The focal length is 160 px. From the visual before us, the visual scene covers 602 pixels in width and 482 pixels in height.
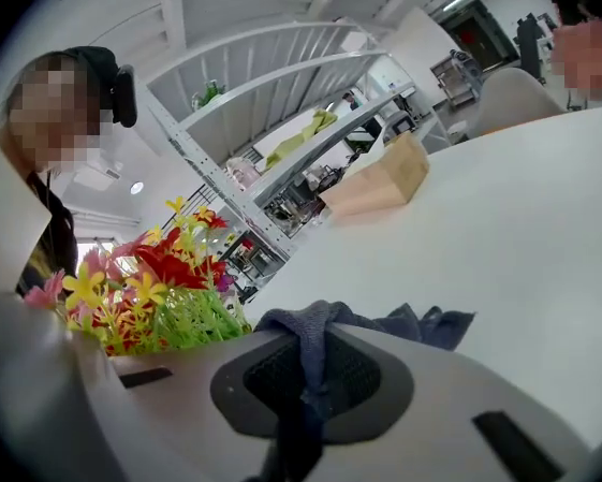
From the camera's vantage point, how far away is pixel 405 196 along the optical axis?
0.216 m

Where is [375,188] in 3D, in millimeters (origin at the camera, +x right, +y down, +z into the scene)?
(122, -89, 247)

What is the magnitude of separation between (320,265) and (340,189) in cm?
16.5

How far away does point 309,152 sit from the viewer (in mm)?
724

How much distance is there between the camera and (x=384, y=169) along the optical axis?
0.205 meters

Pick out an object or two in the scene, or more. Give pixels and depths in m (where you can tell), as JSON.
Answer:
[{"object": "box", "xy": [381, 185], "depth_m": 0.231}, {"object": "dark blue cloth", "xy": [397, 324]}]

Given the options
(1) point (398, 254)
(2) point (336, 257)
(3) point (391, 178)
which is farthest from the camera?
(2) point (336, 257)

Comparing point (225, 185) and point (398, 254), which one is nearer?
point (398, 254)

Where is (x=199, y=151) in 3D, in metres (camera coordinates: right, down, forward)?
(-0.401, -0.344, 0.538)

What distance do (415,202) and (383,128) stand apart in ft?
5.589

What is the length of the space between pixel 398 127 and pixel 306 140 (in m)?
1.127

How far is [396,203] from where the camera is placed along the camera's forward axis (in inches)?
9.22

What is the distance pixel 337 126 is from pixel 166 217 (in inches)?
282.07

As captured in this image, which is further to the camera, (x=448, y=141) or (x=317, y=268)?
(x=448, y=141)

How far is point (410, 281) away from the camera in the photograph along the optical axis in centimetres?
13.5

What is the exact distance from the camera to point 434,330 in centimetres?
9.4

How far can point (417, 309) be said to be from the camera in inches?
4.37

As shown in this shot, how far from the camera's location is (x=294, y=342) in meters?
0.082
